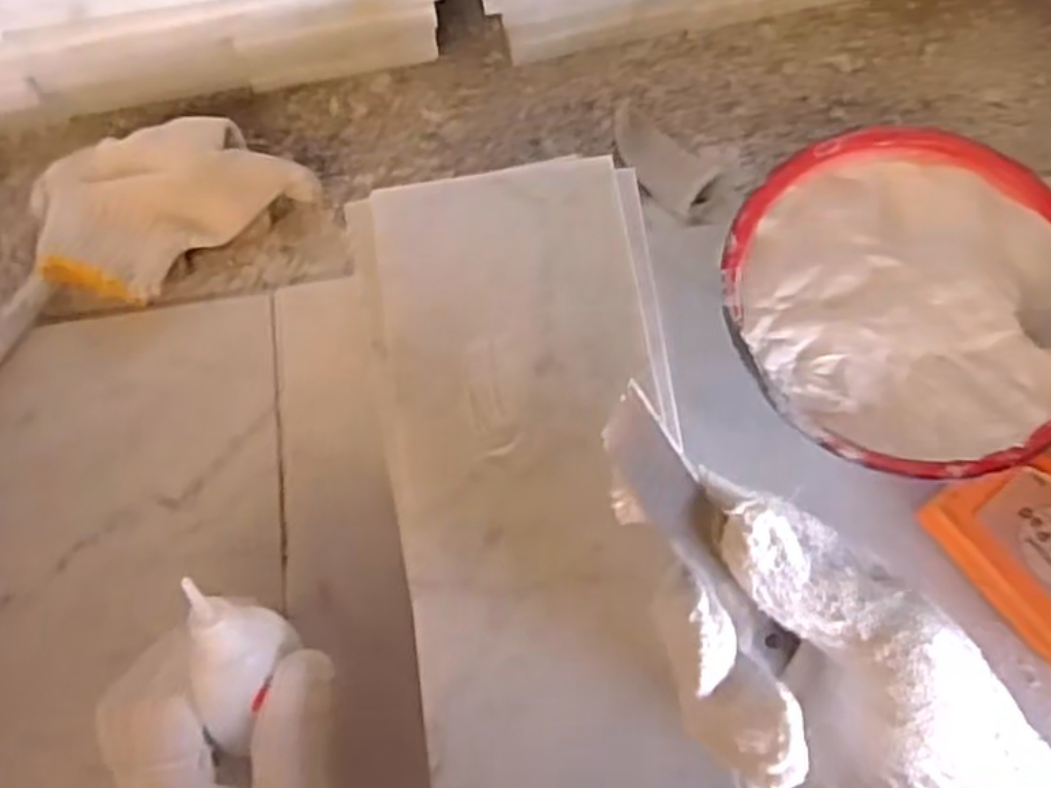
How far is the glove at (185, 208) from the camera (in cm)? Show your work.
Edges: (34, 274), (246, 143)
Actual span ~ 12.6 cm
Span in pixels = sqrt((246 - 34)**2 + (274 - 143)**2) = 249 px
Focal length ~ 940 px
Depth = focal length * actual span / span in pixels = 940 * 12.6 / 249 = 47.6 cm
